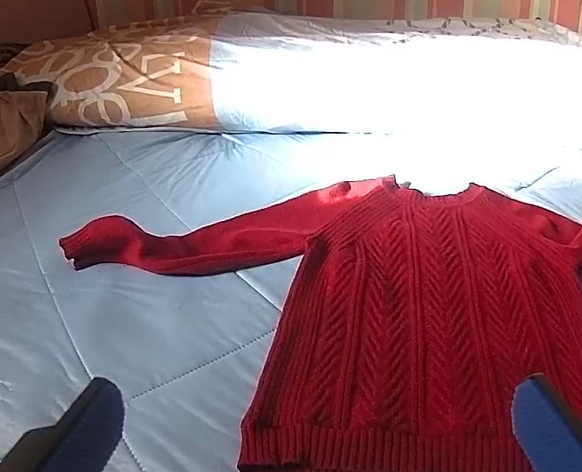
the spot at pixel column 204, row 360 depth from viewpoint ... 521 mm
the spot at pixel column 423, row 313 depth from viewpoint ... 563 mm
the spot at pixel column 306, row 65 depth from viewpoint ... 1021 mm
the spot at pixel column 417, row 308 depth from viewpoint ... 571 mm
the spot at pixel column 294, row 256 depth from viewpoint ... 679 mm
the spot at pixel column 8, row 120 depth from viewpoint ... 1018 mm
